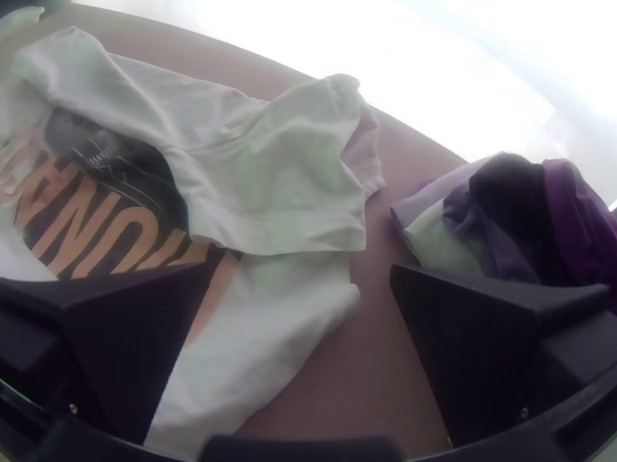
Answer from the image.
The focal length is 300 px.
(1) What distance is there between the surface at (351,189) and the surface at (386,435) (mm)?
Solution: 227 millimeters
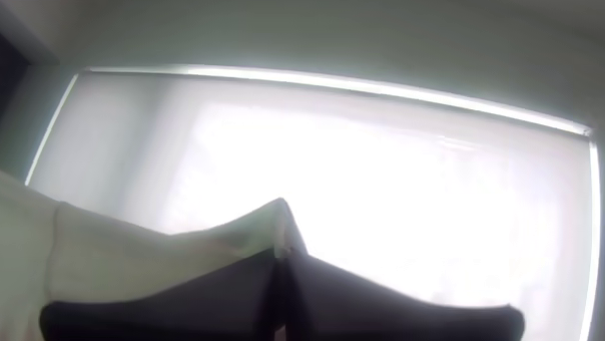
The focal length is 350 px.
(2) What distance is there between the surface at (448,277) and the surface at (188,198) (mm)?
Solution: 663 millimeters
